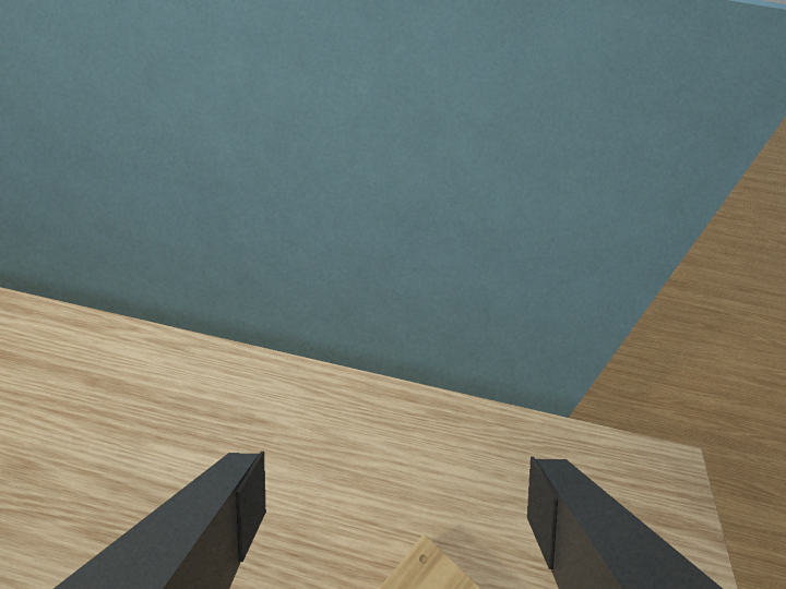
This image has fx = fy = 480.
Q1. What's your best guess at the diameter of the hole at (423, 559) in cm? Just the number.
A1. 0.6

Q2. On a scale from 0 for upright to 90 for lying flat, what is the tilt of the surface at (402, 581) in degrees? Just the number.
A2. 90

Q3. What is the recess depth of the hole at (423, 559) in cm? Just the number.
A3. 0.3

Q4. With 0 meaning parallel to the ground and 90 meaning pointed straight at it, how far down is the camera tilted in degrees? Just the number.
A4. 46

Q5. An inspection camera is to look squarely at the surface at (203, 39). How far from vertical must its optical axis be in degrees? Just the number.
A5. 90

